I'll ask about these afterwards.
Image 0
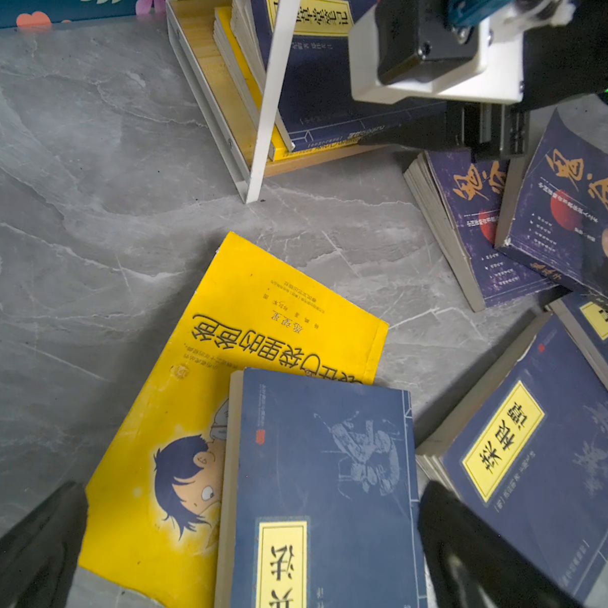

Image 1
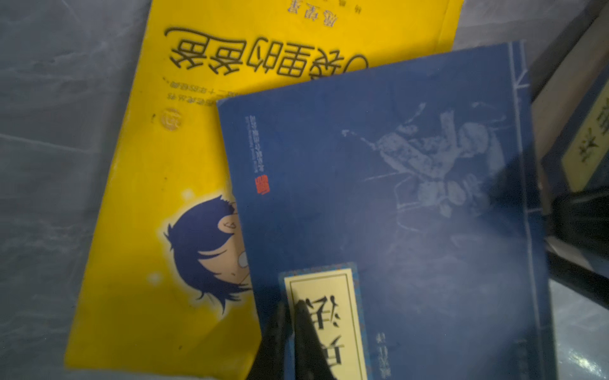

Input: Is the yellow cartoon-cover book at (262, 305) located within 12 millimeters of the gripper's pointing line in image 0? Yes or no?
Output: No
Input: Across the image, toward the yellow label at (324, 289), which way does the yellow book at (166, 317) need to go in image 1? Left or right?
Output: Right
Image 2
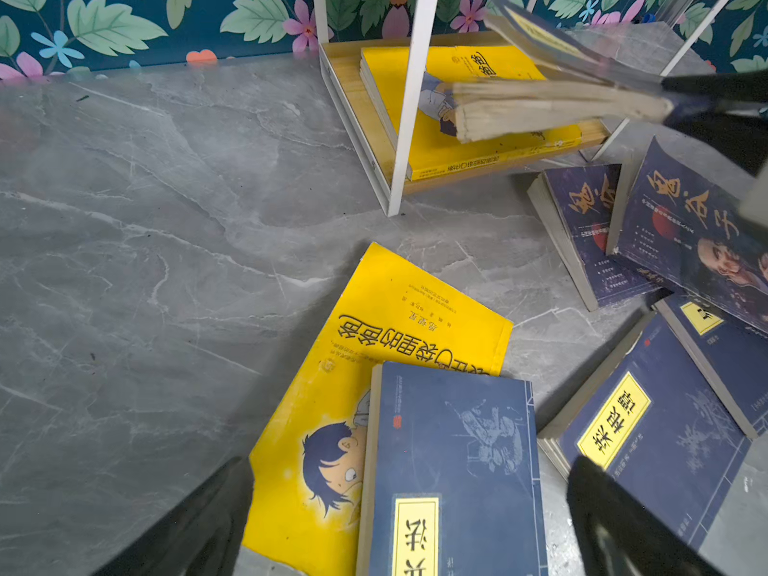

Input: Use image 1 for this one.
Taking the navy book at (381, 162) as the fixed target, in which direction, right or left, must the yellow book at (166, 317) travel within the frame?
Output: Right
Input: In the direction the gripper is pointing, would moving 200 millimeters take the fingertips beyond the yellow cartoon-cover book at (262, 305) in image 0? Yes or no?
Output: Yes
